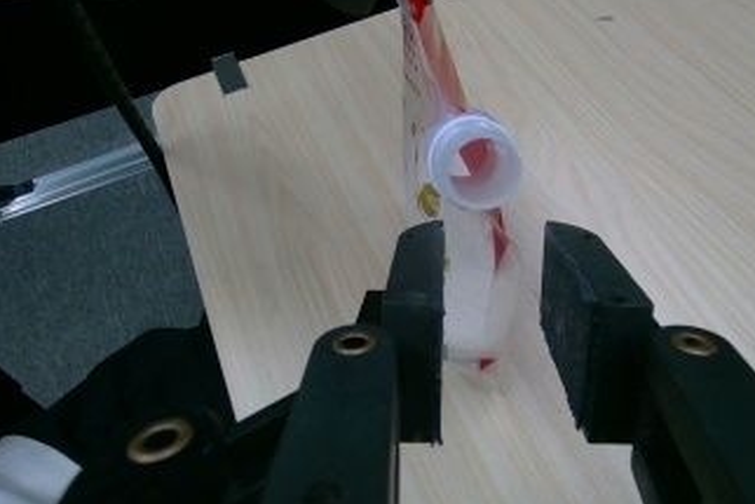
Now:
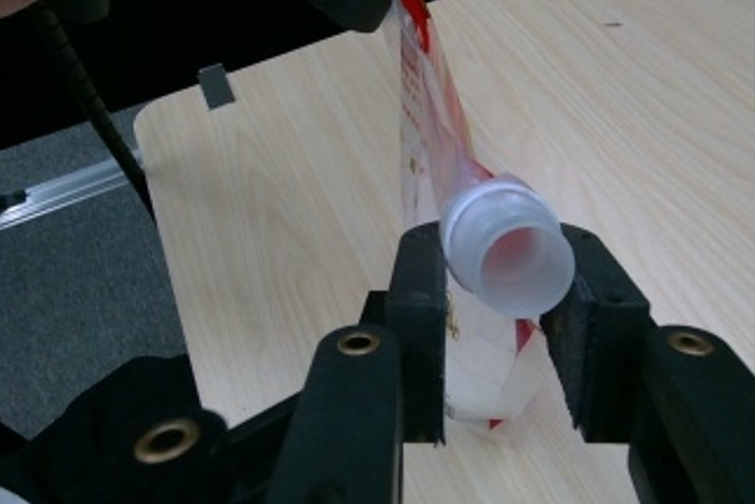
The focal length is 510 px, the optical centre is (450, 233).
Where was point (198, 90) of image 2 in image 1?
[212, 76]
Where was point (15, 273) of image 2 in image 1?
[23, 260]
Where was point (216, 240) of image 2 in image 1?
[231, 213]
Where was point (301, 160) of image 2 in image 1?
[310, 141]
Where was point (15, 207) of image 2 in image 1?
[24, 196]
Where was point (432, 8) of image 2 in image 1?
out of view
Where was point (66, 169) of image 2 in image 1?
[73, 160]
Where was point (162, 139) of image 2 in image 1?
[179, 121]
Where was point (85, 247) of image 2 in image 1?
[92, 236]
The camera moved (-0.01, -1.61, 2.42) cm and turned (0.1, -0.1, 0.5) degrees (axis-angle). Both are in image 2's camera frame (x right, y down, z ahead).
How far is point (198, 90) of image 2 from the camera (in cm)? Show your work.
In image 1: (212, 76)
Lens distortion: small
Corrected for the turn = (212, 76) rotated by (-0.1, 0.1, -0.5) degrees = (212, 79)
Disparity in x = 212 - 198 = 14 px
Pixels from centre = 212 - 450 = -238 px
Depth = (focal length * move right - pixels from centre * move ahead) / disparity = (510 * (-0.01) - (-238) * 2.42) / 14 = (-5.1 - (-575.96)) / 14 = 570.86 / 14 = 40.8 cm
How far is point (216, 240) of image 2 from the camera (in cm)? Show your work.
In image 1: (231, 213)
Lens distortion: small
Corrected for the turn = (231, 213) rotated by (-0.1, 0.1, -0.5) degrees = (232, 216)
Disparity in y = 216 - 240 = -24 px
Pixels from centre = 216 - 233 = -17 px
Depth = (focal length * move down - pixels from centre * move ahead) / disparity = (510 * (-1.61) - (-17) * 2.42) / (-24) = (-821.1 - (-41.14)) / (-24) = -779.96 / (-24) = 32.5 cm
